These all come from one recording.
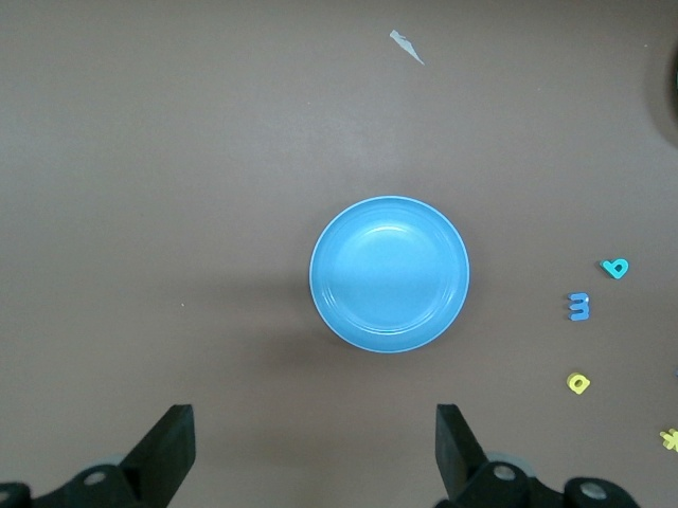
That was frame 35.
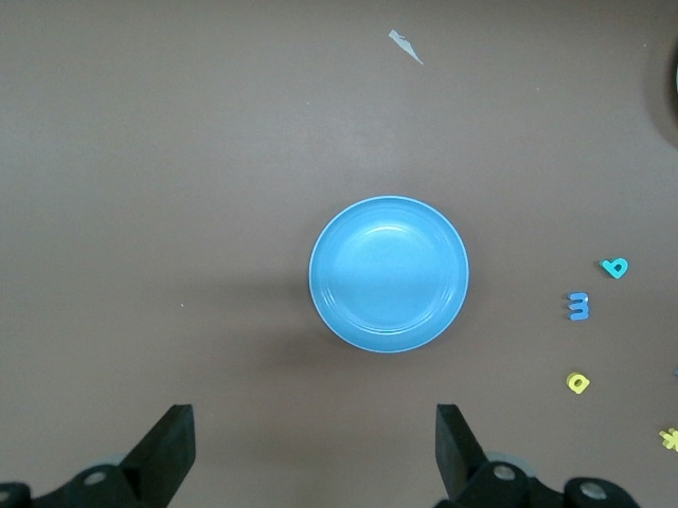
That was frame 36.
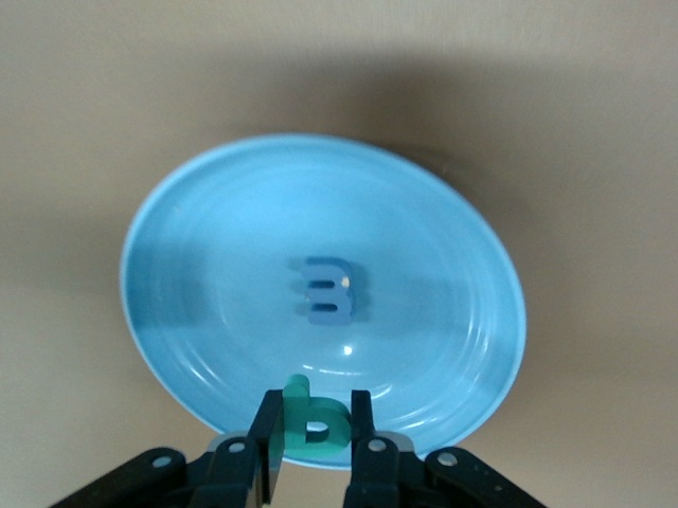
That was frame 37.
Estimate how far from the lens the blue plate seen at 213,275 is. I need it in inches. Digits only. 8.5
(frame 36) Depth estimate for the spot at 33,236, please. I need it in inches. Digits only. 20.3
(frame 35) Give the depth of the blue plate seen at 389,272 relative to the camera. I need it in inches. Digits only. 20.7
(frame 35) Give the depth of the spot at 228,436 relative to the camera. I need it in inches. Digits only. 21.9
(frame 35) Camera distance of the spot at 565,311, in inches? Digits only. 21.4
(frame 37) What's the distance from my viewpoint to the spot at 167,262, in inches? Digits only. 8.2
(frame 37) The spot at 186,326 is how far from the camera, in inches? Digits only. 8.9
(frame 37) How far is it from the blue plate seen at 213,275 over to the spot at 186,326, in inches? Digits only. 1.4
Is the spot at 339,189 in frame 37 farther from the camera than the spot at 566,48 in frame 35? no
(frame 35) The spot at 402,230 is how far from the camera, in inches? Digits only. 20.4
